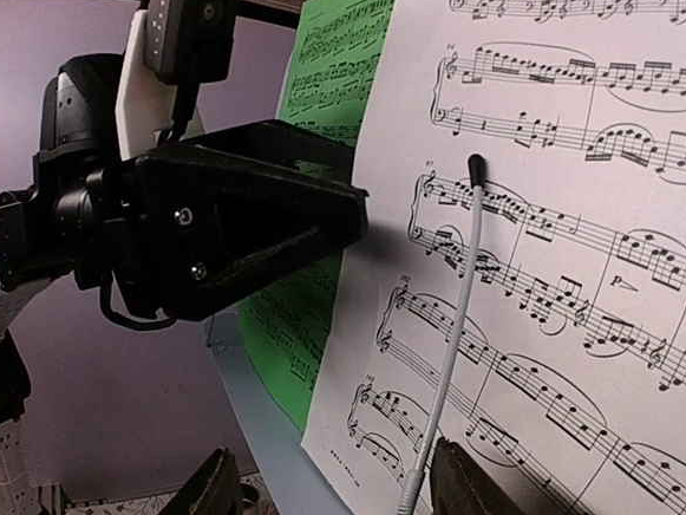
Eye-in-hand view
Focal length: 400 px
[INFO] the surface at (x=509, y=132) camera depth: 5 inches.
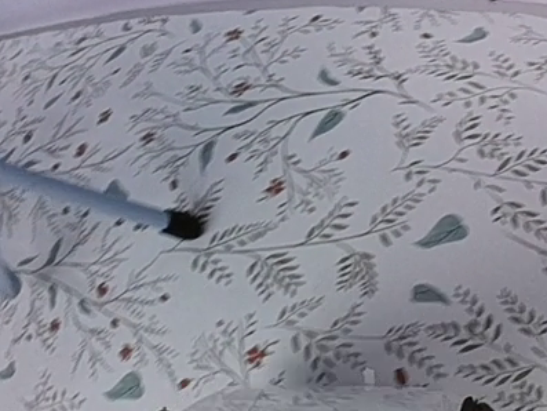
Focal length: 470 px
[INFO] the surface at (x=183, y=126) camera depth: 15 inches.
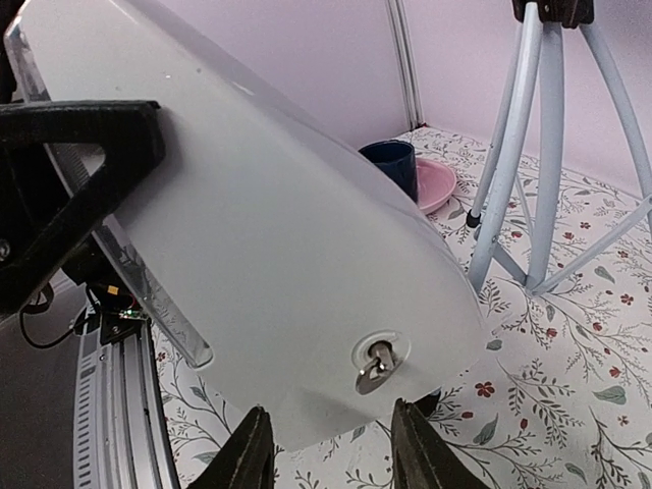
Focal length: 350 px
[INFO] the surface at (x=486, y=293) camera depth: 14 inches.
